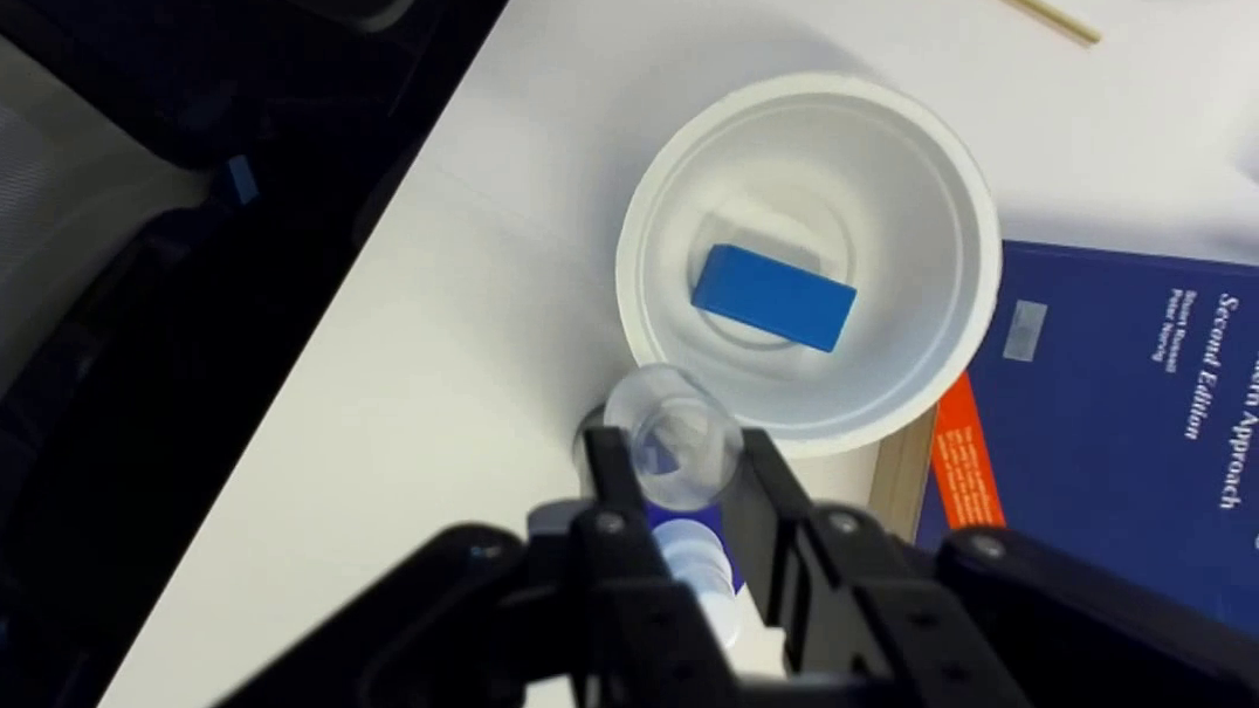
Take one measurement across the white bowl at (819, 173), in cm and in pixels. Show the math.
Actual size ≈ 15.5 cm
Edge pixels: (656, 158), (973, 352)
Size in pixels = √((973 − 656)² + (352 − 158)²) = 372 px
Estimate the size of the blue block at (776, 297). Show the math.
Actual size ≈ 6.4 cm
Edge pixels: (702, 271), (843, 321)
Size in pixels = √((843 − 702)² + (321 − 271)²) = 150 px
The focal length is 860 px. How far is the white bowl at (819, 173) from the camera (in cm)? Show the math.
Depth = focal length × actual size ÷ size in pixels = 860 × 15.5 ÷ 372 = 35.8 cm
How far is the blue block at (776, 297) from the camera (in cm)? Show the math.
Depth = focal length × actual size ÷ size in pixels = 860 × 6.4 ÷ 150 = 36.7 cm
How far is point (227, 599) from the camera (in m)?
0.435
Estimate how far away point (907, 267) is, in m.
0.382
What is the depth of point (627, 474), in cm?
14.6
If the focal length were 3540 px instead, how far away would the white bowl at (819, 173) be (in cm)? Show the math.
Depth = focal length × actual size ÷ size in pixels = 3540 × 15.5 ÷ 372 = 147.5 cm
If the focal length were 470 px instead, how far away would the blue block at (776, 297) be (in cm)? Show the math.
Depth = focal length × actual size ÷ size in pixels = 470 × 6.4 ÷ 150 = 20.1 cm
